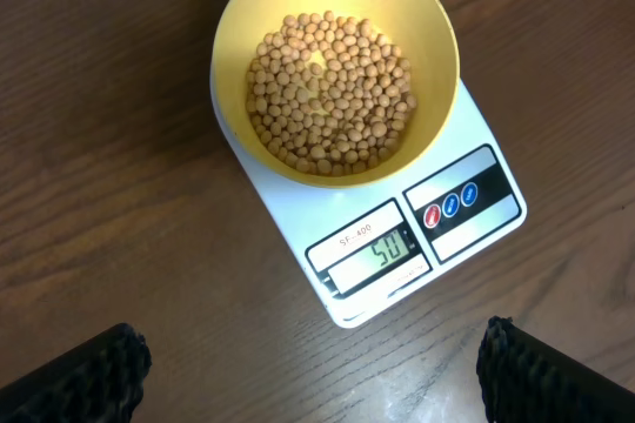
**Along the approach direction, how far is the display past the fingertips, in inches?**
5.5 in

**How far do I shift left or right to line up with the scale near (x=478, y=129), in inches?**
right: 4.2 in

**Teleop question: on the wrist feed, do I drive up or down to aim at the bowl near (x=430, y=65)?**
up

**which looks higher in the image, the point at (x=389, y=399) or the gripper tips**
the gripper tips

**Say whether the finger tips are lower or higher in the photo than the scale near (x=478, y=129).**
lower

